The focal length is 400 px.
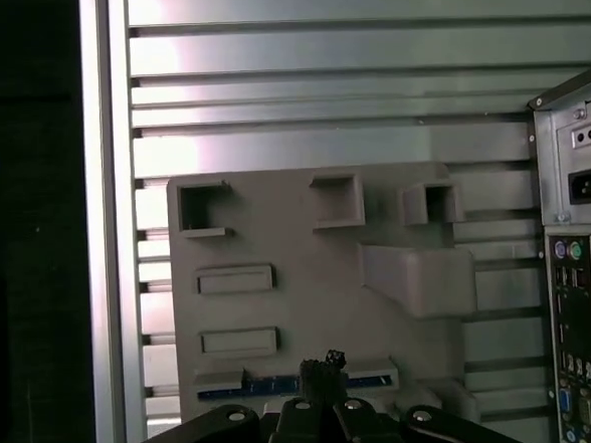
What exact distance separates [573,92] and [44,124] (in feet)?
3.95

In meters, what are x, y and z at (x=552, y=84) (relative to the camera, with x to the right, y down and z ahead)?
(0.210, -0.112, 0.322)

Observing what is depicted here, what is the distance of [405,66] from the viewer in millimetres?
316

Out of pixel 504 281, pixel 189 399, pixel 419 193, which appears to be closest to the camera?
pixel 419 193

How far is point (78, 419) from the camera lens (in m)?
1.05

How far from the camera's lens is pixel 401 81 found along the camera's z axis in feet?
1.04

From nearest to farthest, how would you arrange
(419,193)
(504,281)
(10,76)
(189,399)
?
(419,193) → (189,399) → (504,281) → (10,76)

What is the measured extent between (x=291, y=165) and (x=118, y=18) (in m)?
0.18

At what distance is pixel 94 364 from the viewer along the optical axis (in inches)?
11.69

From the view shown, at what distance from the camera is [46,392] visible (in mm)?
1047

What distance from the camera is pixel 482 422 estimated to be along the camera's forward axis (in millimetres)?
312

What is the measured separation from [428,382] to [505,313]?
0.275 ft

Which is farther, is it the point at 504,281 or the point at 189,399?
the point at 504,281

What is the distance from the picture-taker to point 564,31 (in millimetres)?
324

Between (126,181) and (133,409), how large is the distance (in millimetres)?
173

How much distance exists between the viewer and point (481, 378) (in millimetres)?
312

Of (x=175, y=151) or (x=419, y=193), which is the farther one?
(x=175, y=151)

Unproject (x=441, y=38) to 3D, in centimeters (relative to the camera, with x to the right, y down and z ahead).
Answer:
(11.8, -14.7, 31.8)

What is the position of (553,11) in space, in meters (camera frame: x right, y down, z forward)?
(0.212, -0.173, 0.324)

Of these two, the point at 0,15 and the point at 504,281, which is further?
the point at 0,15

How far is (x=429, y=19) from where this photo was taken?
319mm

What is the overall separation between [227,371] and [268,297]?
2.43 inches

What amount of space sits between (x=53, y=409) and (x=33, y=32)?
1031 mm
